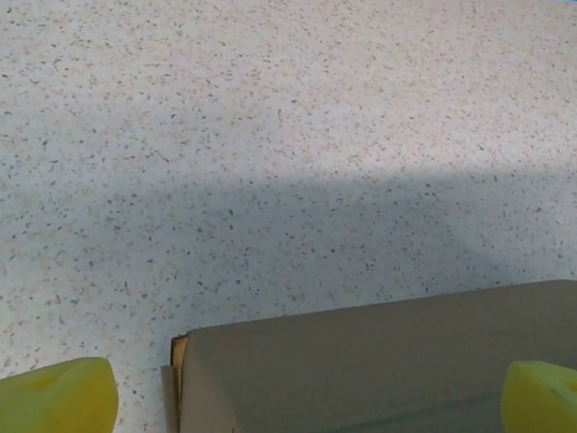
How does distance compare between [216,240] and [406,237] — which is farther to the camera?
[406,237]

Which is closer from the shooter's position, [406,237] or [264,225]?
[264,225]

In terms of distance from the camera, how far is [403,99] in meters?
0.442

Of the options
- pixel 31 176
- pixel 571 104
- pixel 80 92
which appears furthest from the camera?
pixel 571 104

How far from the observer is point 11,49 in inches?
14.42

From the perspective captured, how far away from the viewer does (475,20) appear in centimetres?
52.2

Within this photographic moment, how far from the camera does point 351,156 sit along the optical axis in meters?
0.399

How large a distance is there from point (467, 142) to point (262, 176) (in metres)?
0.200

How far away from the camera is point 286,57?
1.408ft

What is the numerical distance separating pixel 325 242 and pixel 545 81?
0.333 m

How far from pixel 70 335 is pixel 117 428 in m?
0.061

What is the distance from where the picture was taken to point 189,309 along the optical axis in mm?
315

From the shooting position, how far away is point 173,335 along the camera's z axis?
30.6cm

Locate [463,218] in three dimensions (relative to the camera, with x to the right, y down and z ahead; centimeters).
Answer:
(14.6, 0.2, 40.0)

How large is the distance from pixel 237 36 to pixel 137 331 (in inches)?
10.50

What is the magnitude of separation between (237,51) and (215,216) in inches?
6.33

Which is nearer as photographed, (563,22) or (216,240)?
(216,240)

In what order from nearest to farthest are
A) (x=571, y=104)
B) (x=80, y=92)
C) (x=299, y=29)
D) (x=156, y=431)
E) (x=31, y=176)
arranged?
(x=156, y=431) < (x=31, y=176) < (x=80, y=92) < (x=299, y=29) < (x=571, y=104)

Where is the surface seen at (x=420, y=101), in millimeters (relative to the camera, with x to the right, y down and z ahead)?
(123, -108, 446)

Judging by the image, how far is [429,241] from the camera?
15.02 inches

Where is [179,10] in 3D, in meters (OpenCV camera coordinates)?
(-0.096, -0.182, 0.423)

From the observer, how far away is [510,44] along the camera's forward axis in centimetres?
51.9

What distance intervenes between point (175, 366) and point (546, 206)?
1.129ft
